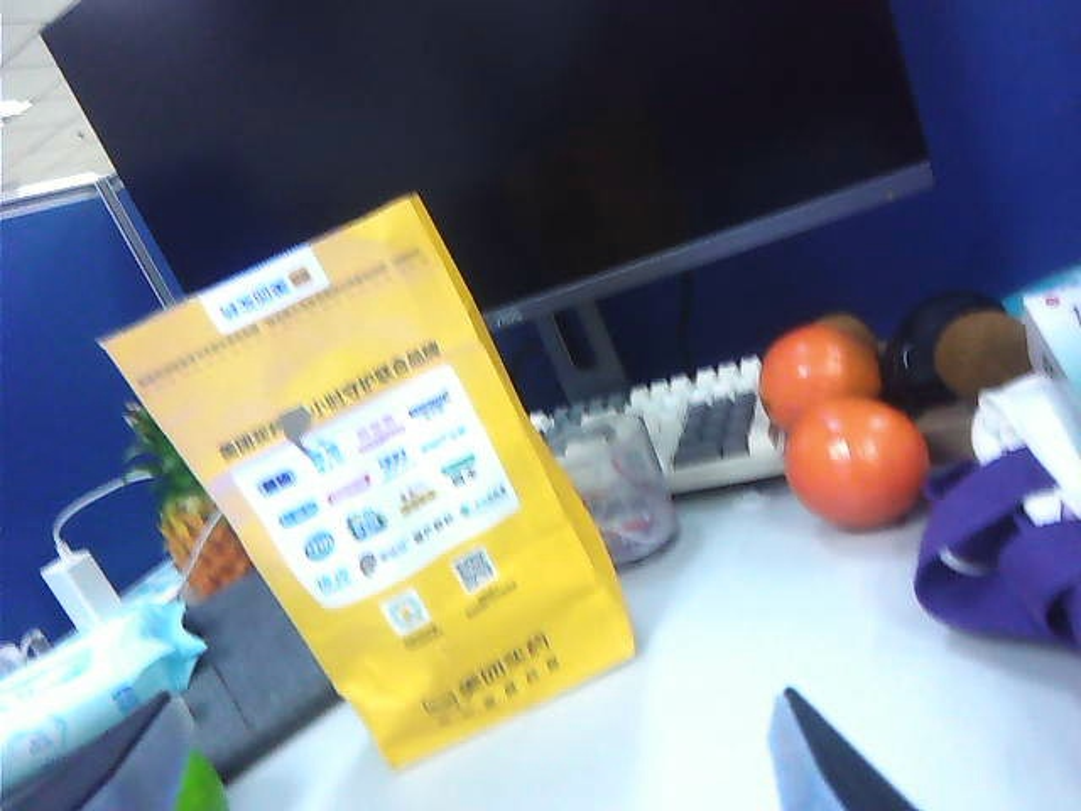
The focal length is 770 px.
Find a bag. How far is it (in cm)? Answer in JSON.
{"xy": [331, 392], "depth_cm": 36.5}
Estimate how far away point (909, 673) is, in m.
0.352
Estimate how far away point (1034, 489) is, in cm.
32.7
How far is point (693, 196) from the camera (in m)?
0.522
